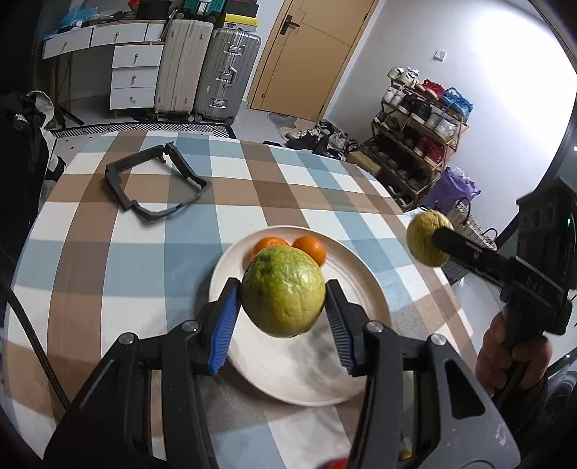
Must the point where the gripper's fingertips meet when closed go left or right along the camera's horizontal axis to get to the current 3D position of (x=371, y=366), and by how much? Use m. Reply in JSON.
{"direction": "right", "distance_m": 0.031}

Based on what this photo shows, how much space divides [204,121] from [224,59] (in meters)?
0.496

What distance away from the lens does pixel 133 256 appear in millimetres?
190

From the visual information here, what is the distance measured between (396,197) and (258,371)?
63.08 inches

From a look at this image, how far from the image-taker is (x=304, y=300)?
10.0 centimetres

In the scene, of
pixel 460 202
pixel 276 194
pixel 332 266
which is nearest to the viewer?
pixel 332 266

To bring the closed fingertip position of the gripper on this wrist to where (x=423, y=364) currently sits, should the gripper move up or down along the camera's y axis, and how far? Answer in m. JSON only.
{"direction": "down", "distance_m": 0.017}

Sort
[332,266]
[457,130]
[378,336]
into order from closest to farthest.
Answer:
[378,336] → [332,266] → [457,130]

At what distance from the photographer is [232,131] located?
146.7 cm

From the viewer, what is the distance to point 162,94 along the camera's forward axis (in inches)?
45.04

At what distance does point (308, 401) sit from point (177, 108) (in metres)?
1.677

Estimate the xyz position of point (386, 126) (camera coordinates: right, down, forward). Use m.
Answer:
(0.782, -0.755, 1.432)

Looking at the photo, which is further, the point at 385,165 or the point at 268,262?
the point at 385,165

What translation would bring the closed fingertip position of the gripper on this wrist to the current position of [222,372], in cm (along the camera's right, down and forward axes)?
(-5.0, 8.7, 2.0)

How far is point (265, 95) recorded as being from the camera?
193.3 centimetres

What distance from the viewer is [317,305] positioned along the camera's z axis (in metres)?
0.104

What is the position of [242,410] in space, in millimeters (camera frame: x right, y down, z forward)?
(-32, 149, 131)

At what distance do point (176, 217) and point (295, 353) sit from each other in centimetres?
20.0

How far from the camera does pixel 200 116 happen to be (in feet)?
4.568

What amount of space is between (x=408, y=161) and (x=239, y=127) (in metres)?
1.336

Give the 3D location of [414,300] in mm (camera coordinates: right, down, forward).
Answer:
(205, 116, 288)

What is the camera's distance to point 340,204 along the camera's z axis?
15.63 inches

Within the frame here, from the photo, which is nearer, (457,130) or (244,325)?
(244,325)

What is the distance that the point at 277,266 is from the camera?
105mm

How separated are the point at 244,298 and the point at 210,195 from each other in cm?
21.7

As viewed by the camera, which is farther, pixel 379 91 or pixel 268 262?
pixel 379 91

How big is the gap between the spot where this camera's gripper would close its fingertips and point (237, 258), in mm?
97
